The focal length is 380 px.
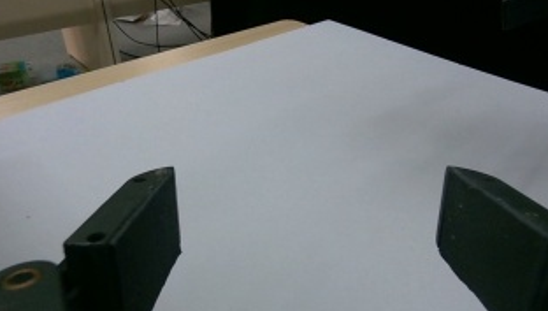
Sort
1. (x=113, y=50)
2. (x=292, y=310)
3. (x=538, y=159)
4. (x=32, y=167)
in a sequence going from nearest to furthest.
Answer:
(x=292, y=310), (x=32, y=167), (x=538, y=159), (x=113, y=50)

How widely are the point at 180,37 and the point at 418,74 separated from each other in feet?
6.366

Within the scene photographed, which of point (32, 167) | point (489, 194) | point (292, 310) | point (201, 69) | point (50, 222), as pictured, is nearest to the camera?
point (489, 194)

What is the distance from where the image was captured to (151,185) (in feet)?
0.286

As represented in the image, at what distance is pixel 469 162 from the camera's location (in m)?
0.360

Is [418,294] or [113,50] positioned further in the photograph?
[113,50]

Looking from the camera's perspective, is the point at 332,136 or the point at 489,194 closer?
the point at 489,194

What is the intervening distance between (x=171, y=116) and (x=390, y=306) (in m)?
0.281

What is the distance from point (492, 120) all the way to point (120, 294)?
0.455 m

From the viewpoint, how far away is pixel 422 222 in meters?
0.294

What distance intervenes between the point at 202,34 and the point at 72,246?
2.136m

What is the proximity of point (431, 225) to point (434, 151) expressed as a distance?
104 millimetres

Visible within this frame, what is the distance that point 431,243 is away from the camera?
0.278 meters

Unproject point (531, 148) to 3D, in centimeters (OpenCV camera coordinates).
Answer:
(26.3, -0.7, 38.4)

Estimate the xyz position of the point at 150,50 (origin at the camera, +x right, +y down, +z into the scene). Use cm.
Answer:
(-66.6, -56.7, 206.0)

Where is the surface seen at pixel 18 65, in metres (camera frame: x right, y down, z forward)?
(-1.153, -0.404, 1.722)

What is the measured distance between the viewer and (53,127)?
0.376 meters

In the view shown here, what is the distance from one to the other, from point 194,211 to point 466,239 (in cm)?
23.0

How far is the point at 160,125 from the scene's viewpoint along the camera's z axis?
386 mm

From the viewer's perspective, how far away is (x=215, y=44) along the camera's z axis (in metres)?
0.615

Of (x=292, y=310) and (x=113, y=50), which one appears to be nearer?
(x=292, y=310)

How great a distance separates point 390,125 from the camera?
0.407 meters

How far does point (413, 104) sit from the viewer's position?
17.59 inches
